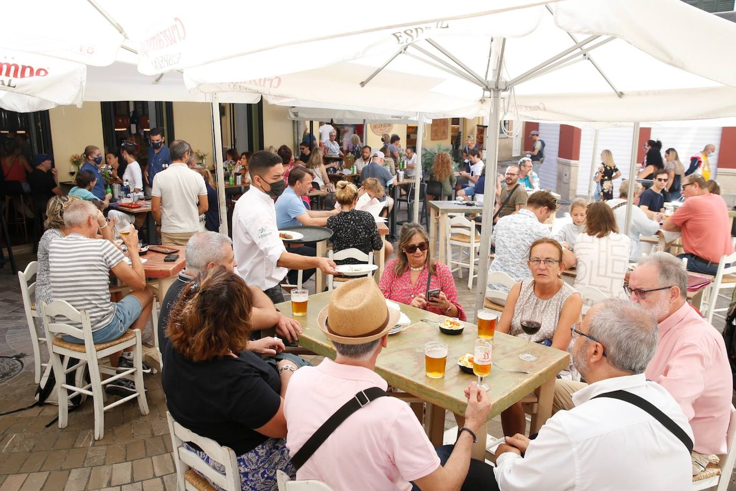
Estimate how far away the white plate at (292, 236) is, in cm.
535.2
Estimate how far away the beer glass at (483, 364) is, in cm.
263.9
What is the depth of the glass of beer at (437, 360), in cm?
267.0
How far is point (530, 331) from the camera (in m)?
2.967
